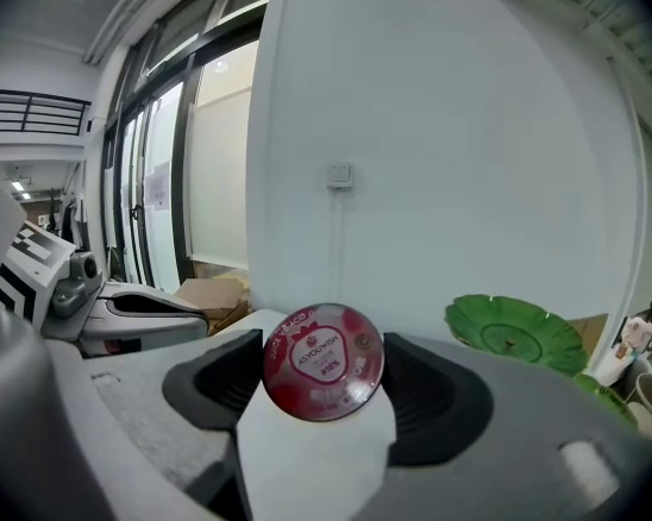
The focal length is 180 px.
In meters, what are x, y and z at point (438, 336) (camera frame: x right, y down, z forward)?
(0.421, 0.288, 0.597)

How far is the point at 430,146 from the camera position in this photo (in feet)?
1.51

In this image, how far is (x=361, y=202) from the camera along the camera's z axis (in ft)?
1.84

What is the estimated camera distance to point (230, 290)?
650 mm

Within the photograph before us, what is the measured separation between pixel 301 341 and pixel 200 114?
1.72 m

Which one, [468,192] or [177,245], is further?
[177,245]

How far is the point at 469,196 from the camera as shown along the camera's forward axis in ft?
1.54

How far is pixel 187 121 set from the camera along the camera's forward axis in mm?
945

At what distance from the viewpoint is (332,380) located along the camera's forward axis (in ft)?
0.24

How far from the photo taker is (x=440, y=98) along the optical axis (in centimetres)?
40.1

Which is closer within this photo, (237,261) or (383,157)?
(383,157)

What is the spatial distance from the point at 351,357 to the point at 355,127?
643mm

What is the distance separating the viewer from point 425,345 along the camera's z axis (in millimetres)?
70

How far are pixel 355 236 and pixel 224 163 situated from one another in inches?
39.99

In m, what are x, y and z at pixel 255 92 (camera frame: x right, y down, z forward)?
(-0.276, -0.662, 0.506)

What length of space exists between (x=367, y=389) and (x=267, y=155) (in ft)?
2.34

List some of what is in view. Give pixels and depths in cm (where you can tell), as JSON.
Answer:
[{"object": "red strawberry lid", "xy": [323, 362], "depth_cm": 8.0}, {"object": "container", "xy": [515, 327]}]

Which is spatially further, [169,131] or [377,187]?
[169,131]
